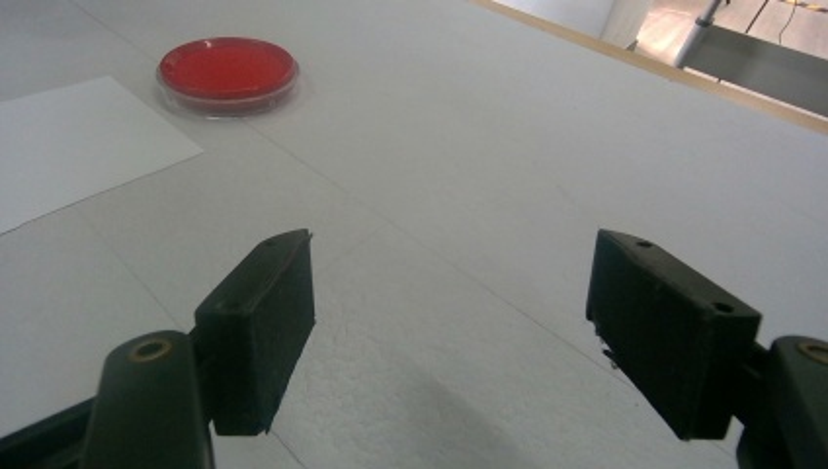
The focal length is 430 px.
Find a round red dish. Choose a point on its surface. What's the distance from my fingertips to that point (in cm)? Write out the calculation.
Where the fingertips would meet: pixel (446, 258), depth ≈ 11.2 cm
Round red dish: pixel (225, 75), depth ≈ 24.7 cm
Forward = object depth − fingertip depth = 24.7 − 11.2 = 13.5 cm
Right of the fingertips ≈ -11.9 cm
Down from the fingertips ≈ -9.9 cm
Distance = √(forward² + right² + down²) = √(13.5² + (-11.9)² + (-9.9)²) = 20.5 cm
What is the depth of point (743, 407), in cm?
6.6
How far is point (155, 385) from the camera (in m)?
0.054
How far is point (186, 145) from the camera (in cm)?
21.6
